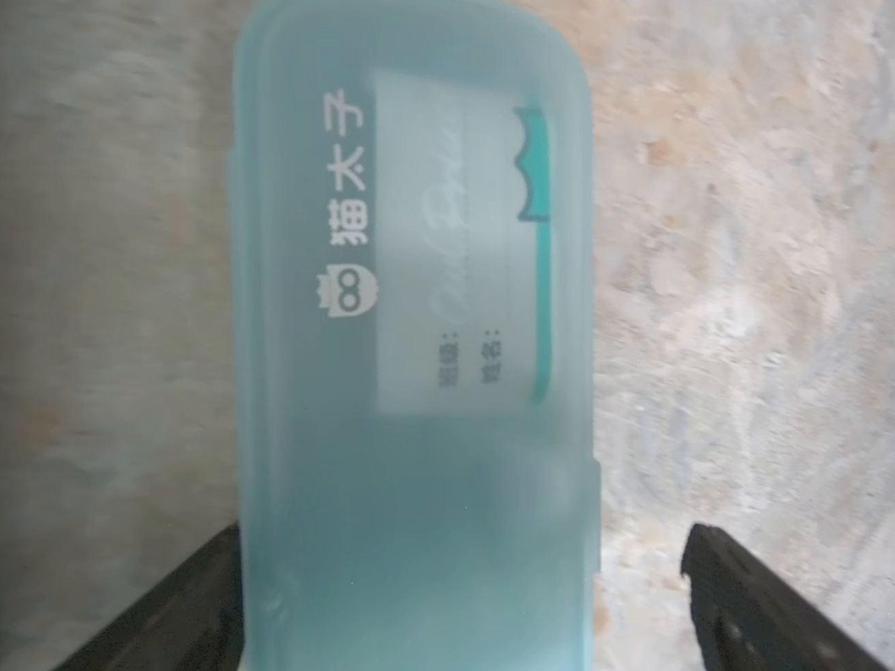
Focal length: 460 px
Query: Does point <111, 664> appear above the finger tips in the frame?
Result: no
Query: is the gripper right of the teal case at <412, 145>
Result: yes
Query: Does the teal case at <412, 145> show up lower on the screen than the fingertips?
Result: no
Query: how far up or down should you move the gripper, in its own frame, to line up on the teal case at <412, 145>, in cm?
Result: up: 6.8 cm
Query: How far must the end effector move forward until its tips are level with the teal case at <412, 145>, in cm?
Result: 3.3 cm
